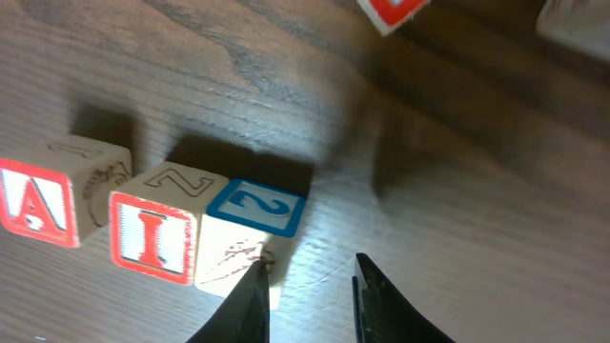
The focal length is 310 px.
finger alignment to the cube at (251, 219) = left 1.6 centimeters, then up 1.7 centimeters
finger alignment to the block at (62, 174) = left 7.7 centimeters, then up 2.9 centimeters
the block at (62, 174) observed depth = 9.8 centimeters
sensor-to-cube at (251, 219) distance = 9.7 centimeters
